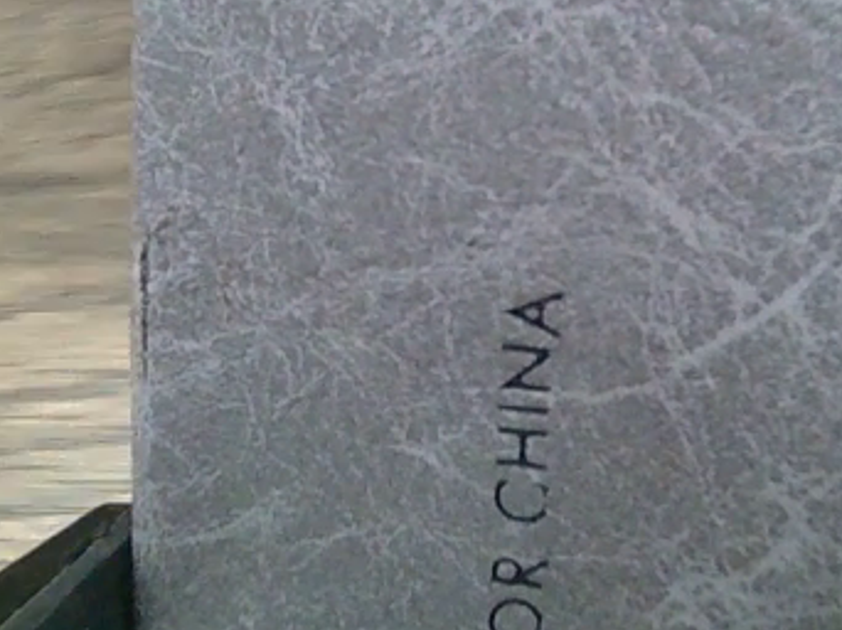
How far from the tips of my gripper is the case?

about 4.3 cm

